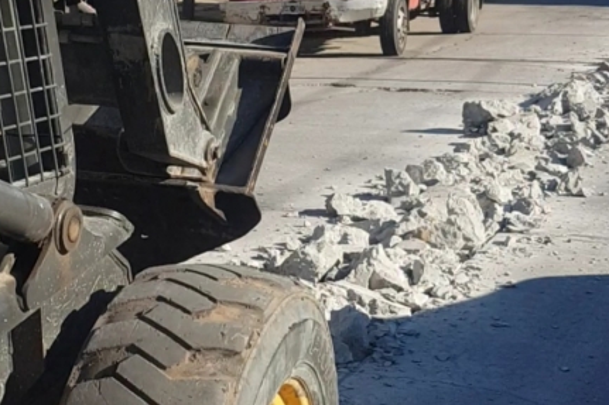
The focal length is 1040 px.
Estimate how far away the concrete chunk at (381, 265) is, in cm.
512.9
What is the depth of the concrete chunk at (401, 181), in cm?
699.0
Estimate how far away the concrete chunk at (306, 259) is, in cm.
532.0
